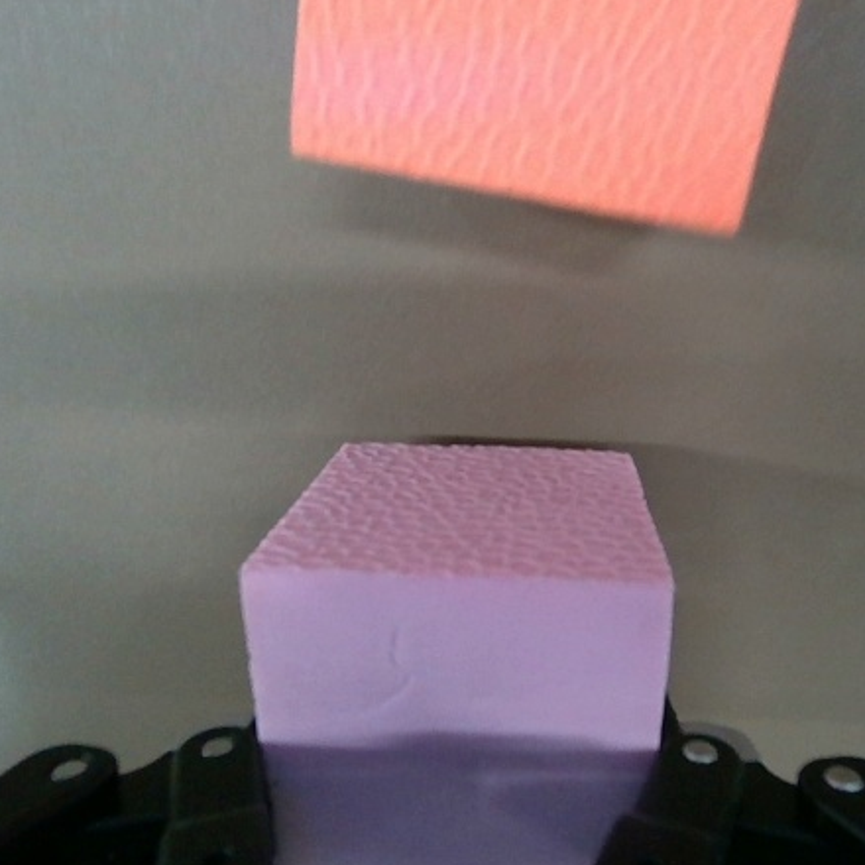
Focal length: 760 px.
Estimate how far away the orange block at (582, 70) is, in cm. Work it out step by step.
Real size ≈ 7.0 cm
Opposite edges: (296, 51), (775, 84)
Size in the image = √((775 − 296)² + (84 − 51)²) = 480 px
Depth = focal length × real size ÷ size in the image = 760 × 7.0 ÷ 480 = 11.1 cm
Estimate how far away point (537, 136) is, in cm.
11.4
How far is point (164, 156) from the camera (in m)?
0.161
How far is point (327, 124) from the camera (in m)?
0.116
